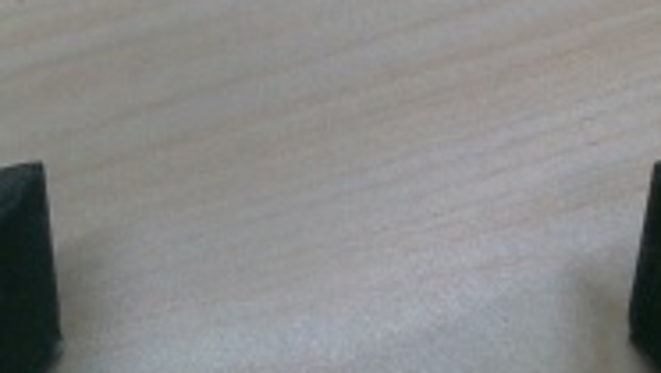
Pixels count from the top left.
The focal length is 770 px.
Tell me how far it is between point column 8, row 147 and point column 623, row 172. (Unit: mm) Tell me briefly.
92 mm or so.

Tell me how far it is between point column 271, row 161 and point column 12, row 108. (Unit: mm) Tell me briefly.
41 mm or so.

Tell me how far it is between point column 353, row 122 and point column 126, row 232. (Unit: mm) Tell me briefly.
38 mm or so.

